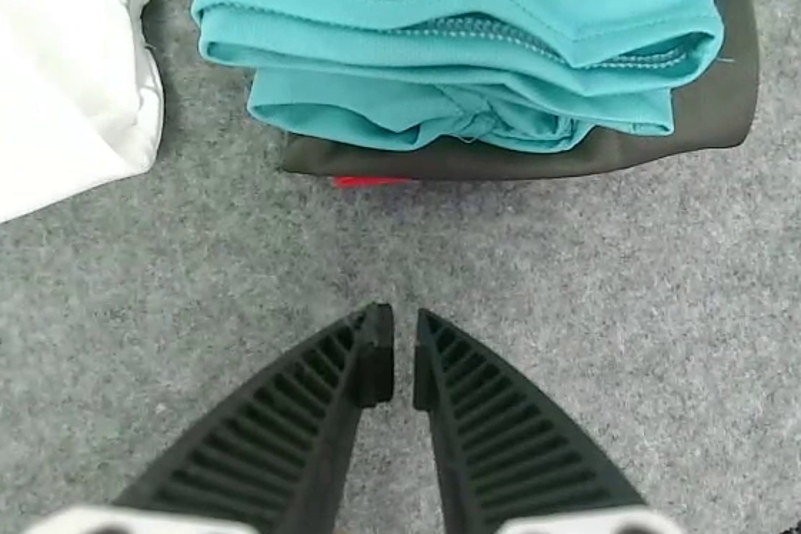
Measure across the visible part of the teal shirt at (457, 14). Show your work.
True size ≈ 14.3 cm
Edges: (193, 14), (717, 14)
Apparent size = 717 - 193 = 524 px
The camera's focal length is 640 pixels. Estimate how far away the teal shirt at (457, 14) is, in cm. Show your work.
Distance from the camera = focal length × true size / apparent size = 640 × 14.3 / 524 = 17.5 cm
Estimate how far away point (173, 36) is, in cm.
22.2
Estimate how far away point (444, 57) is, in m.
0.173
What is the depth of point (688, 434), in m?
0.248
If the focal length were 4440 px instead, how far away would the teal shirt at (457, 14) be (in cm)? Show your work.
Distance from the camera = focal length × true size / apparent size = 4440 × 14.3 / 524 = 121.2 cm
